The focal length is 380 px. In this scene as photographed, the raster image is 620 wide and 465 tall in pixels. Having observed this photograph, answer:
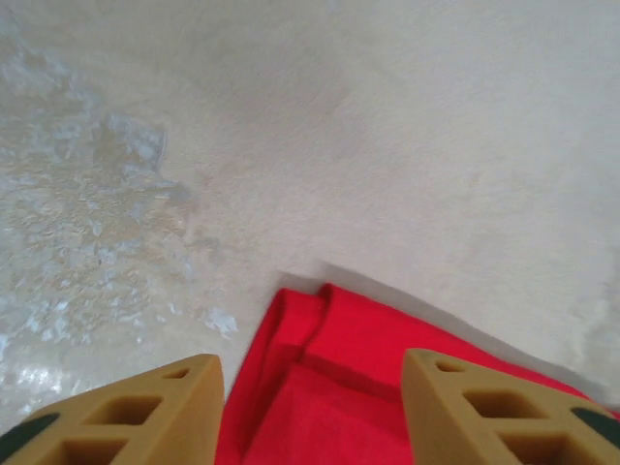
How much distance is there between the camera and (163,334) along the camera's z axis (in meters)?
0.155

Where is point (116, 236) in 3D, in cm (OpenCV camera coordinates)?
(-7.3, 0.3, 14.5)

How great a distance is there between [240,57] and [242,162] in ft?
0.136

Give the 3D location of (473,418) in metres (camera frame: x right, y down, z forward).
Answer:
(0.027, 0.031, 0.061)

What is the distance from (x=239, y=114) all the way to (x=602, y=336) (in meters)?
0.259

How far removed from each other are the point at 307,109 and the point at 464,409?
5.14 inches

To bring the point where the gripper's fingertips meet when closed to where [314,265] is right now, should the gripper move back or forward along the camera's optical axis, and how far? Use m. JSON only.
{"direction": "forward", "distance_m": 0.078}

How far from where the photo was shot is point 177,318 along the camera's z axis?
0.513 ft

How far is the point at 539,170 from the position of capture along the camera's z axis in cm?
20.5

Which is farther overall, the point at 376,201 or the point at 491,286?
the point at 491,286

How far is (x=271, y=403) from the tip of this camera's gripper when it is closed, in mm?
83

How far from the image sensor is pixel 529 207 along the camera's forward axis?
20.6cm

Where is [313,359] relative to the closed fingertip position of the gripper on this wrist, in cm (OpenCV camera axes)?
(0.3, 2.5, 7.8)

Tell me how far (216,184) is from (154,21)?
0.211ft

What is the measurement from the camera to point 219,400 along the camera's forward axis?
0.301ft

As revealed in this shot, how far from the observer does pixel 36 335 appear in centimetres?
14.1

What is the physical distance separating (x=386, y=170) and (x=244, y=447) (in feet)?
0.458

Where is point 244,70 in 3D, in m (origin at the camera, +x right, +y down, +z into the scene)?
(-0.025, -0.065, 0.152)

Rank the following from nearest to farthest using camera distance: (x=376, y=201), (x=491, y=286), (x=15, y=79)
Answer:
(x=15, y=79) → (x=376, y=201) → (x=491, y=286)

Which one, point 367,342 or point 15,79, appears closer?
point 15,79

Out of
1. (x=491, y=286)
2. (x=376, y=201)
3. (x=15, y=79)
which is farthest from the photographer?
(x=491, y=286)

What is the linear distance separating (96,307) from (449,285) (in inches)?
6.46

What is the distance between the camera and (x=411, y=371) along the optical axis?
0.086 metres

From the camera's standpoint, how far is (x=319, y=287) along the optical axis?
0.571 ft

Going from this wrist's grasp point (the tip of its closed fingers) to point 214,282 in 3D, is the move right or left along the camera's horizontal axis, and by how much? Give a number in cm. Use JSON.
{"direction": "left", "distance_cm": 3.9}

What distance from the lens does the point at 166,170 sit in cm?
14.8
